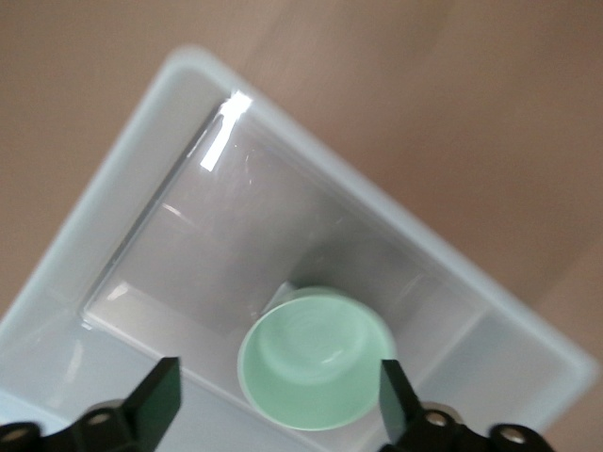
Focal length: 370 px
Question: How far back from the lens is point (21, 198)? Reply in plain English.
Answer: About 283 mm.

Question: Find the depth of point (522, 34). Reply in plain English.
Answer: Looks like 278 mm.

Question: What is the Euclidean distance between point (147, 20) and the mint-green bowl located at (315, 359)? Reply in plain English.
Answer: Somewhere around 305 mm.

